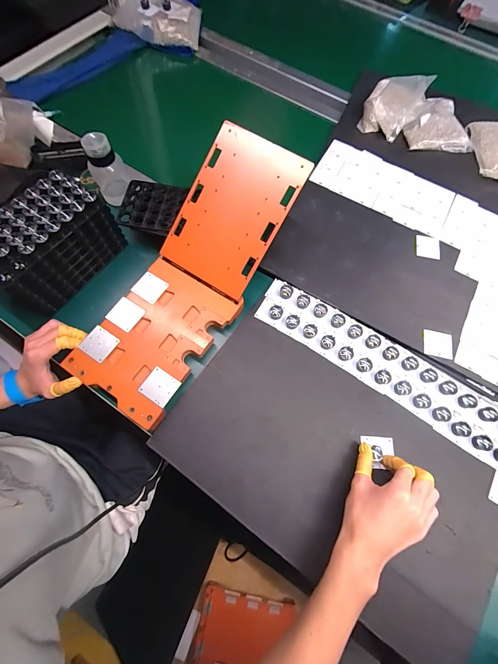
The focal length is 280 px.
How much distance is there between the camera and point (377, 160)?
60.5 cm

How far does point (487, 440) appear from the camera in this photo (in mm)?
416

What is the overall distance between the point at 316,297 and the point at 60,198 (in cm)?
43.5

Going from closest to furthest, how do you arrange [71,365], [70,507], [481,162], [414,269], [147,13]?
1. [70,507]
2. [71,365]
3. [414,269]
4. [481,162]
5. [147,13]

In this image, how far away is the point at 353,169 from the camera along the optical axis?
0.597 metres

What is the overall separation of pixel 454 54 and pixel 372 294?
0.979 m

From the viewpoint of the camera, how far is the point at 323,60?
102.0 cm

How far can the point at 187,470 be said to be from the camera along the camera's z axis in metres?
0.404

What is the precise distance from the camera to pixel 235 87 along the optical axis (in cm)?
76.1

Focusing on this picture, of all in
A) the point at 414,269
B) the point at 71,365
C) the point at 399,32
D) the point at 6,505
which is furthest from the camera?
the point at 399,32

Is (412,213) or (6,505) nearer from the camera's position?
(6,505)

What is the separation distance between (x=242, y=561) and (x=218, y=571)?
73 millimetres

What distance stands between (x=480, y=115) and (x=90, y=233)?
93.7 centimetres

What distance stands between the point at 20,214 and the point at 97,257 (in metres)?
0.117

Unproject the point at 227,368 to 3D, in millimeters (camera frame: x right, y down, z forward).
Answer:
(-36, 61, 462)

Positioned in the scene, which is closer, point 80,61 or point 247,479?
point 247,479

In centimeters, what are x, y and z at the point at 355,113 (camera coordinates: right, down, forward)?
(25.7, -52.4, 67.2)

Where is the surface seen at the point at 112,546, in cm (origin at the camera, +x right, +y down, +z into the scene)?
(-23.9, 37.8, 49.2)

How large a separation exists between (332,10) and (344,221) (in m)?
0.889

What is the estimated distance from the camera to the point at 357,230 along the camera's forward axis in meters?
0.549

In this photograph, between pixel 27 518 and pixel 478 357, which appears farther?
pixel 478 357

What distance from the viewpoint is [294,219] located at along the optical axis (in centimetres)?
54.0

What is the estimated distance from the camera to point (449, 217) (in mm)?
565
